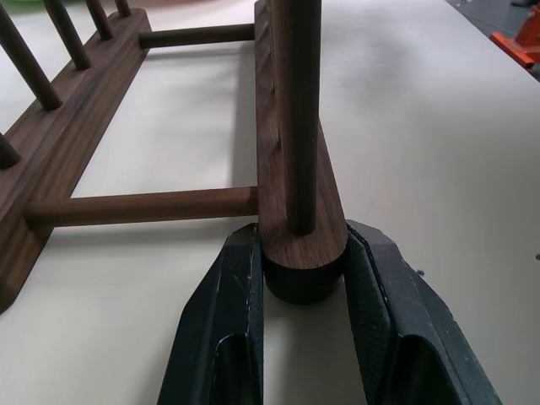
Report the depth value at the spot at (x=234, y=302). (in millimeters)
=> That's 66 millimeters.
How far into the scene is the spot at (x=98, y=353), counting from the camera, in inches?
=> Roughly 3.6 inches from the viewpoint.
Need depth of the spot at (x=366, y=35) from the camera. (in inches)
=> Its depth is about 9.2 inches.
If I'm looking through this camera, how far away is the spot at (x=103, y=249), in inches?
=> Somewhere near 4.6 inches.
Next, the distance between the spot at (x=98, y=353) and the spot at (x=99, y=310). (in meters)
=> Roughly 0.014 meters.
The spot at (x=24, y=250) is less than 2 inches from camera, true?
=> no
